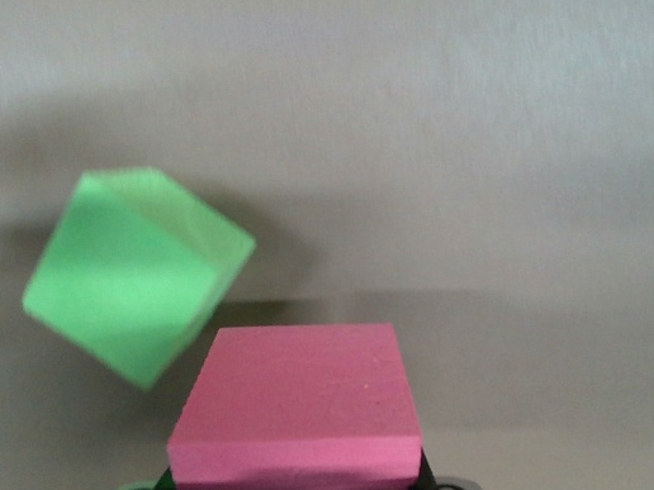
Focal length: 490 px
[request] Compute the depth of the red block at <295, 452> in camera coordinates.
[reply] approximately 0.109 meters
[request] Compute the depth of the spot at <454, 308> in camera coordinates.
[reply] approximately 0.235 meters
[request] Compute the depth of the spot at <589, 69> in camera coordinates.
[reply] approximately 0.209 meters
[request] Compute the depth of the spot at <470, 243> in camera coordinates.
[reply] approximately 0.228 meters
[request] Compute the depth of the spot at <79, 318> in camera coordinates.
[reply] approximately 0.187 meters
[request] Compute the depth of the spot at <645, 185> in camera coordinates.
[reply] approximately 0.216 meters
